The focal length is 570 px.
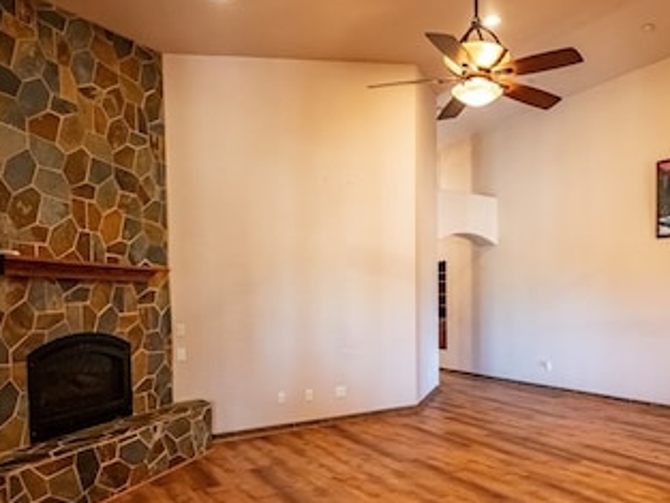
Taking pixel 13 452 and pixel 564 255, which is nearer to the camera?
pixel 13 452

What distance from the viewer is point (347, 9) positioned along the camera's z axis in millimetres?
5024

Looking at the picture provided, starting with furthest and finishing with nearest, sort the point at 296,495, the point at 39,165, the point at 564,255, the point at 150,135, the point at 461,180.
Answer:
the point at 461,180 > the point at 564,255 > the point at 150,135 > the point at 39,165 > the point at 296,495

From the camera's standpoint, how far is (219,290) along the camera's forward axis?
5815 millimetres

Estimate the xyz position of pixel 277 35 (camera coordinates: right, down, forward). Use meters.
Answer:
(-0.43, -1.87, 5.57)

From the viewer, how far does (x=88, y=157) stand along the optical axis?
5.20 metres

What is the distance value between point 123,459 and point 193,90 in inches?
136

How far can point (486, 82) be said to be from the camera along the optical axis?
406 centimetres

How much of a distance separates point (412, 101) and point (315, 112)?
3.61 feet

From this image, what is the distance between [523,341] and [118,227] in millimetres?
5499

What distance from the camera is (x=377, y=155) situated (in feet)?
20.8

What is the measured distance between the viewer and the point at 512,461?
4.19 m

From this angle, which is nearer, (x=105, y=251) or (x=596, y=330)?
(x=105, y=251)

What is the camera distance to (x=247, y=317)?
5848 mm

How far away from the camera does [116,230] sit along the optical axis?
532 cm

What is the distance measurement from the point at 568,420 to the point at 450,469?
6.91ft

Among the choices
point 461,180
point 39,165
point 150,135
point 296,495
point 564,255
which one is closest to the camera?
point 296,495

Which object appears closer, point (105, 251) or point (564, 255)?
point (105, 251)

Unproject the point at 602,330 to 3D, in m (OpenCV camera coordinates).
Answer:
(3.41, 0.99, 6.62)

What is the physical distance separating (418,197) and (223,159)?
2050 mm

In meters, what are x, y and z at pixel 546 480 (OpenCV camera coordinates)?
(1.52, 1.64, 3.67)

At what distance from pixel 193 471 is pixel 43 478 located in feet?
3.84

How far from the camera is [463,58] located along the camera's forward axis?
395cm
